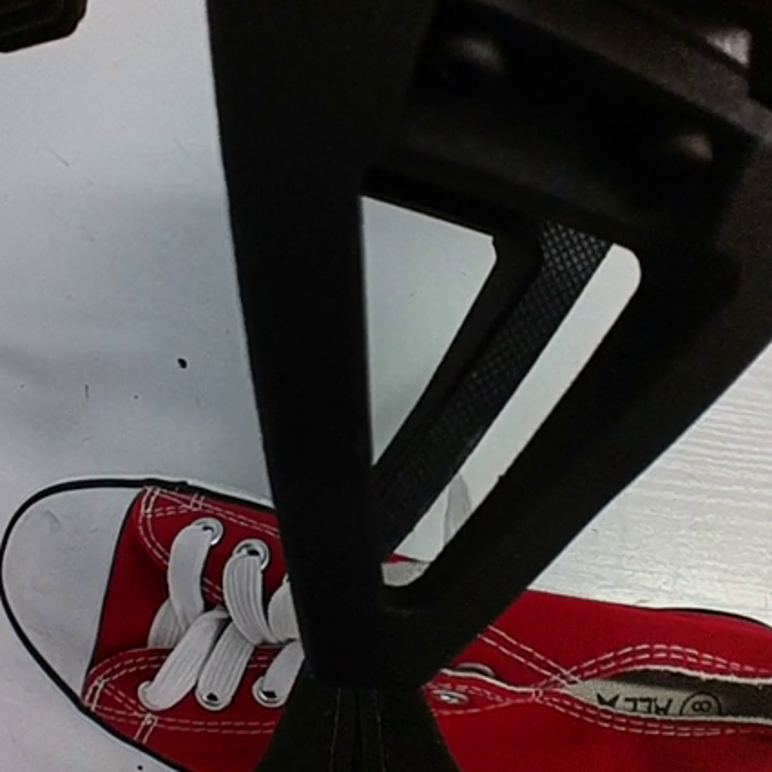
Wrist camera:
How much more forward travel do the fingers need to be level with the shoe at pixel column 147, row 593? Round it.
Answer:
Roughly 4 centimetres ahead of the tips.
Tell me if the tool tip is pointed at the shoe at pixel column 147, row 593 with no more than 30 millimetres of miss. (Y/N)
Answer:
N
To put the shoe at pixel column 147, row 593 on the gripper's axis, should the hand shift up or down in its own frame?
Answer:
Move down.
